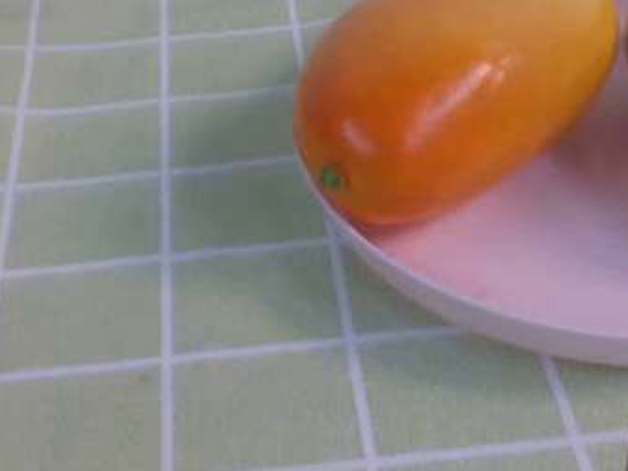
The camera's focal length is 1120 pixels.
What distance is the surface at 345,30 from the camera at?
about 0.305 meters
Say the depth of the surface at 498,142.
about 0.294 meters
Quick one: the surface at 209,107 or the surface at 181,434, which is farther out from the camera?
the surface at 209,107
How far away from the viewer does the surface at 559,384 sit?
about 0.278 meters
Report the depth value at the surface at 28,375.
about 0.292 meters
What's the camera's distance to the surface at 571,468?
about 0.259 meters
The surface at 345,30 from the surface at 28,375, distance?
about 0.125 meters
